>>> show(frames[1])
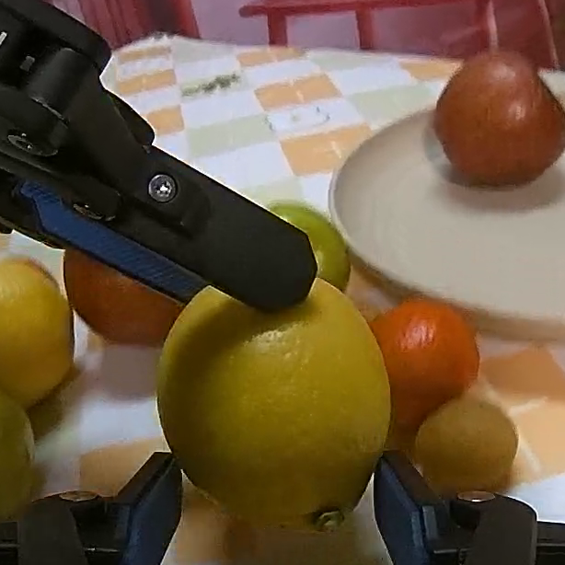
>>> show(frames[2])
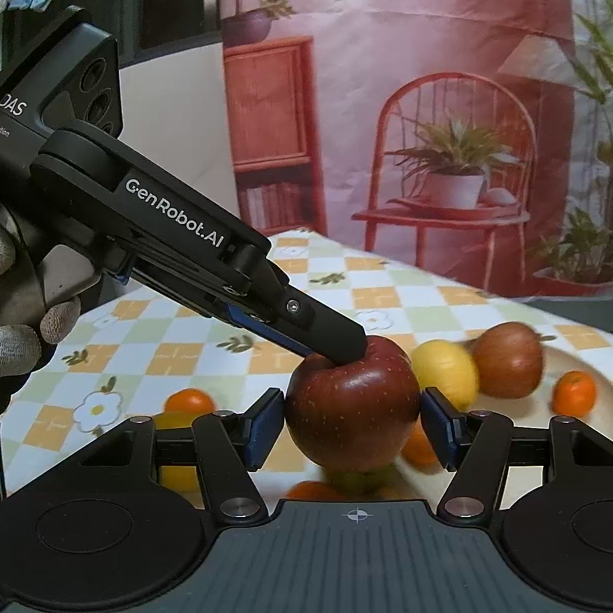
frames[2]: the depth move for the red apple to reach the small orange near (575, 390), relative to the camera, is farther
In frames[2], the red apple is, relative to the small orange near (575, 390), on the left.
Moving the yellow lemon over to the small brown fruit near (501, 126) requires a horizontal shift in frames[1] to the right.
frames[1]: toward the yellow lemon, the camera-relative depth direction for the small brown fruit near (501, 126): closer
